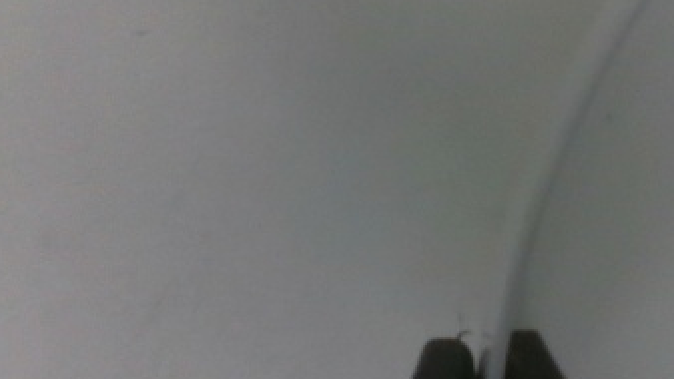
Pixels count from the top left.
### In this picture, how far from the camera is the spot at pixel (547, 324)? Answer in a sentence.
Along the camera's viewing axis, the spot at pixel (547, 324) is 14.3 centimeters out.

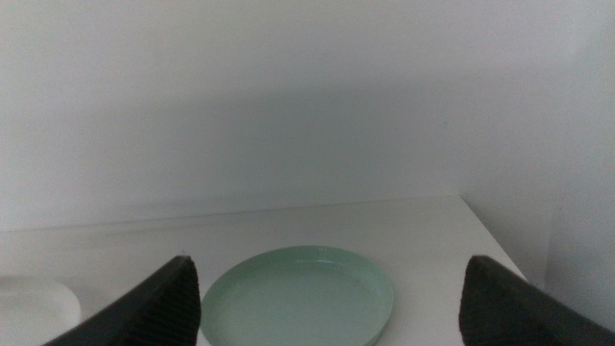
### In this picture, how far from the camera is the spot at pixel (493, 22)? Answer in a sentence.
Along the camera's viewing axis, the spot at pixel (493, 22) is 57.9 centimeters out.

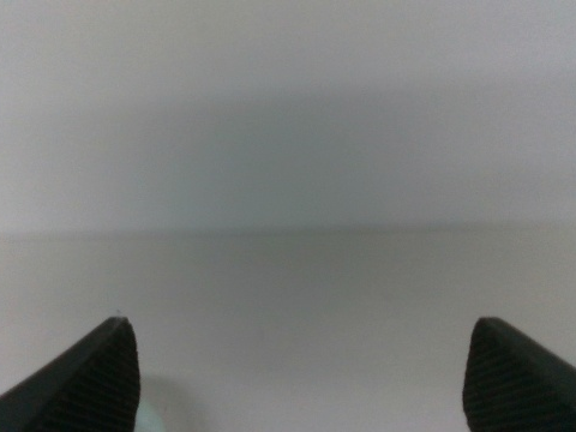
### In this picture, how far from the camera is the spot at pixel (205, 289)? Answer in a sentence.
Along the camera's viewing axis, the spot at pixel (205, 289) is 60.0 centimeters out.

